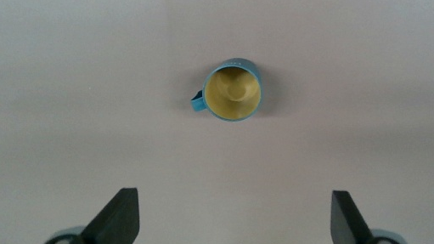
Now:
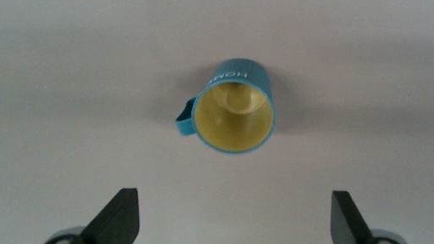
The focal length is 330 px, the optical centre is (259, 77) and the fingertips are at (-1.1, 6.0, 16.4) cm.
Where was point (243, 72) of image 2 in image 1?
[238, 62]
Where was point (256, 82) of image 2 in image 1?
[248, 68]
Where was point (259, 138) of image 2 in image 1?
[252, 110]
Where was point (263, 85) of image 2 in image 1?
[253, 72]
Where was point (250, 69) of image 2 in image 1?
[244, 62]
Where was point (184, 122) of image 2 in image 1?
[197, 100]
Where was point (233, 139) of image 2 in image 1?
[233, 113]
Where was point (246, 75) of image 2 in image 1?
[241, 63]
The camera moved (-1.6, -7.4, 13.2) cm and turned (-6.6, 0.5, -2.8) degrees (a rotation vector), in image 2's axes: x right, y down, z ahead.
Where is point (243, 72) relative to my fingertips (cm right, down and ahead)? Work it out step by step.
In image 1: (238, 62)
Lens distortion: small
Without the rotation = (238, 62) rotated by (6.6, -0.5, 2.8) degrees = (237, 22)
Disparity in y = 22 - 72 = -50 px
Pixels from centre = 22 - 77 = -55 px
Depth = (focal length * move down - pixels from centre * move ahead) / disparity = (330 * (-7.4) - (-55) * 13.2) / (-50) = (-2442 - (-726)) / (-50) = -1716 / (-50) = 34.3 cm
Right of the camera = (x - centre x) * depth / focal length = (243 - 259) * 34.3 / 330 = -1.7 cm
Down from the camera = (y - centre y) * depth / focal length = (72 - 77) * 34.3 / 330 = -0.5 cm
Offset = (right, down, depth) - fingertips = (-1.7, -0.5, 34.3) - (-1.1, 6.0, 16.4) = (-0.6, -6.5, 17.9) cm
Between the fingers? no
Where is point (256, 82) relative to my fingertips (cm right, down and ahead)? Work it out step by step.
In image 1: (248, 68)
Lens distortion: small
Without the rotation = (248, 68) rotated by (6.6, -0.5, 2.8) degrees = (246, 29)
Disparity in y = 29 - 82 = -53 px
Pixels from centre = 29 - 77 = -48 px
Depth = (focal length * move down - pixels from centre * move ahead) / disparity = (330 * (-7.4) - (-48) * 13.2) / (-53) = (-2442 - (-633.6)) / (-53) = -1808.4 / (-53) = 34.1 cm
Right of the camera = (x - centre x) * depth / focal length = (256 - 259) * 34.1 / 330 = -0.3 cm
Down from the camera = (y - centre y) * depth / focal length = (82 - 77) * 34.1 / 330 = 0.5 cm
Offset = (right, down, depth) - fingertips = (-0.3, 0.5, 34.1) - (-1.1, 6.0, 16.4) = (0.8, -5.5, 17.7) cm
Between the fingers? no
